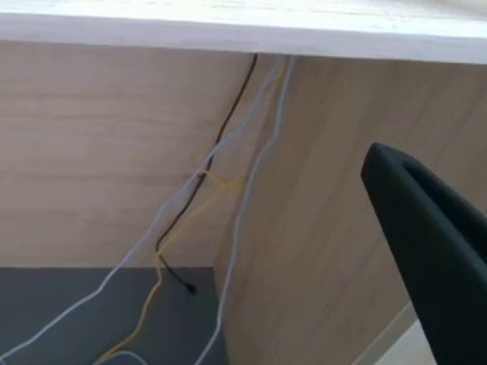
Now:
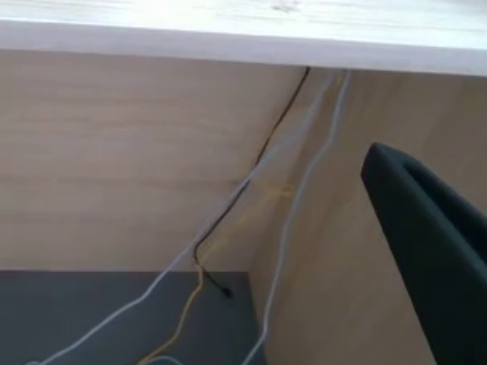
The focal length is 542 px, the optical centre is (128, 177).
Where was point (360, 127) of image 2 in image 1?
[303, 118]
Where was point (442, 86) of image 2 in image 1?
[369, 75]
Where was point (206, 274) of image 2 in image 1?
[169, 270]
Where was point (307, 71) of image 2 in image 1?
[255, 60]
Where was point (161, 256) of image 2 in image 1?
[117, 252]
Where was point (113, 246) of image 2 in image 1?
[74, 242]
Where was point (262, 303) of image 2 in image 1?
[223, 297]
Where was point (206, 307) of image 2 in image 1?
[168, 302]
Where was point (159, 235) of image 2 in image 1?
[120, 230]
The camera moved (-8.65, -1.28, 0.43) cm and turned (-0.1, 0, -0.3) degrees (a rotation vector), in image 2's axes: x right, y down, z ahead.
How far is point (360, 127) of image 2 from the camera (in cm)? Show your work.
Same point in image 1: (303, 118)
Lens distortion: small
Corrected for the turn = (303, 118) rotated by (0.1, 0, 0.3) degrees = (303, 118)
Shift in x = 303 − 360 = -57 px
Pixels from centre = 303 − 128 = 175 px
Depth = (focal length × move right − pixels from centre × move ahead) / shift = (542 × (-8.65) − 175 × 0.43) / (-57) = (-4688.3 − 75.25) / (-57) = -4763.55 / (-57) = 83.6 cm
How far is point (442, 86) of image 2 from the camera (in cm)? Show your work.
Same point in image 1: (369, 75)
Lens distortion: small
Corrected for the turn = (369, 75) rotated by (0.1, 0, 0.3) degrees = (370, 75)
Shift in x = 370 − 442 = -72 px
Pixels from centre = 370 − 128 = 242 px
Depth = (focal length × move right − pixels from centre × move ahead) / shift = (542 × (-8.65) − 242 × 0.43) / (-72) = (-4688.3 − 104.06) / (-72) = -4792.36 / (-72) = 66.6 cm
